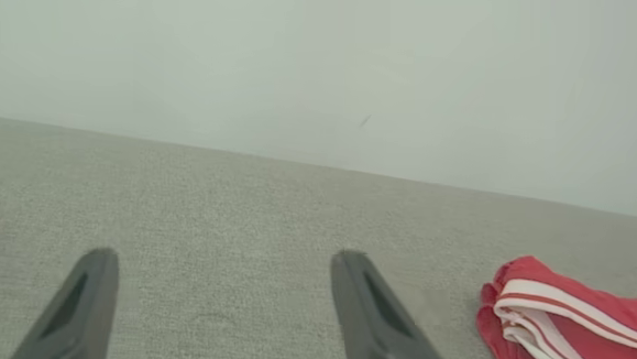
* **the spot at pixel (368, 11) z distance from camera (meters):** 0.632
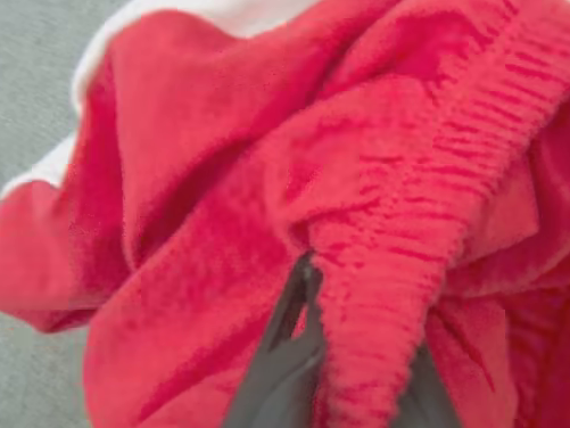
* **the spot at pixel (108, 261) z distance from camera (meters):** 0.138
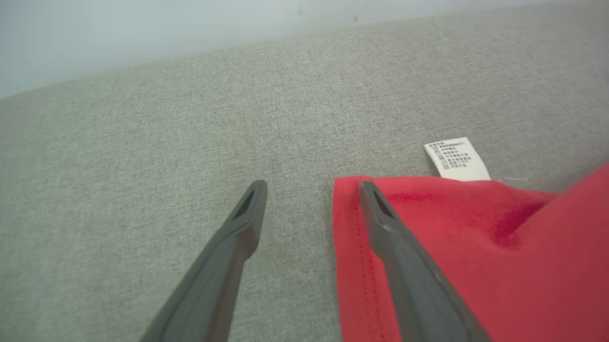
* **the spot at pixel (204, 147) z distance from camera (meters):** 0.144
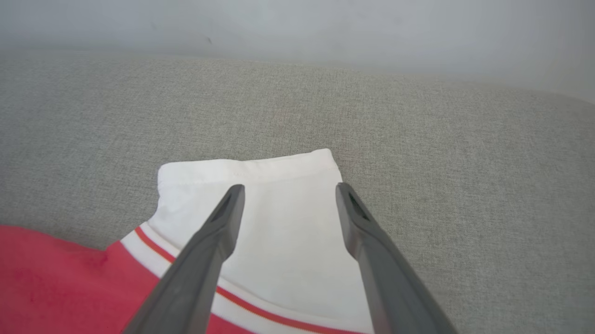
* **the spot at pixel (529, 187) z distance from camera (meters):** 0.166
